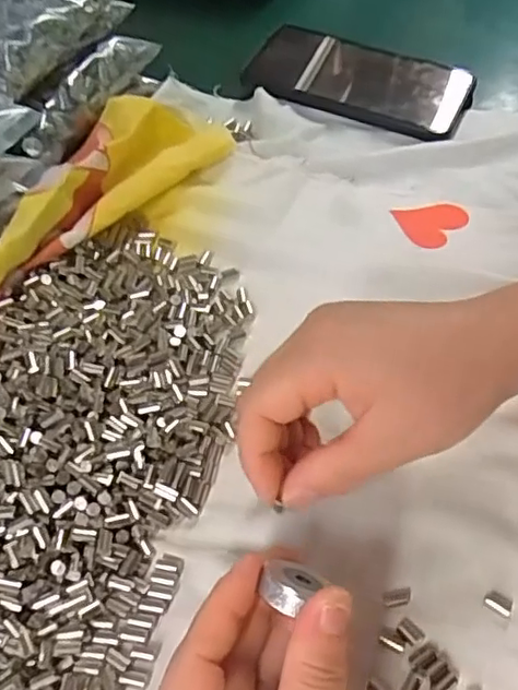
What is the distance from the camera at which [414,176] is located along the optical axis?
42.2cm

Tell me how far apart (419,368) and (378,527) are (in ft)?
0.306

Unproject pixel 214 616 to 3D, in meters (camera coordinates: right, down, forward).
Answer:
(-0.014, 0.091, 0.214)

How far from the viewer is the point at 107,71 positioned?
1.457 feet

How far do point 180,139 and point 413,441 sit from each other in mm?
294

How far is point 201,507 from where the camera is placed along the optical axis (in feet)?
0.993

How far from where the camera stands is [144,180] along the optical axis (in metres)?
0.410

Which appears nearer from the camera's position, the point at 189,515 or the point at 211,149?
the point at 189,515

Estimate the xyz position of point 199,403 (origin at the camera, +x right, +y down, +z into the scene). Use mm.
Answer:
(-29, 31, 337)

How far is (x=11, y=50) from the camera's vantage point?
1.256ft

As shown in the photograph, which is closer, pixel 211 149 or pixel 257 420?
pixel 257 420

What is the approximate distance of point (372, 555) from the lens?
0.280 metres

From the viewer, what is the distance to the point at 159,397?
332 millimetres

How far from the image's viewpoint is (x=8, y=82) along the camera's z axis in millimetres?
378

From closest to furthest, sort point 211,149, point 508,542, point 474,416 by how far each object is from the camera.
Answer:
1. point 474,416
2. point 508,542
3. point 211,149

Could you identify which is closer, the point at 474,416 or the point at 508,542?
the point at 474,416

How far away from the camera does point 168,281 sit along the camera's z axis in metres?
0.387

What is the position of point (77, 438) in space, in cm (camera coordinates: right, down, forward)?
(-8.5, 4.5, 31.3)

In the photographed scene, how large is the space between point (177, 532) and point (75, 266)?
176mm

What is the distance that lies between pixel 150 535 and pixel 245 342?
0.383 feet

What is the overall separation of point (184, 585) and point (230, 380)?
0.107m

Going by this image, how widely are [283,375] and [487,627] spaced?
13.9 cm

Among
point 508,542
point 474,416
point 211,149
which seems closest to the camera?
point 474,416
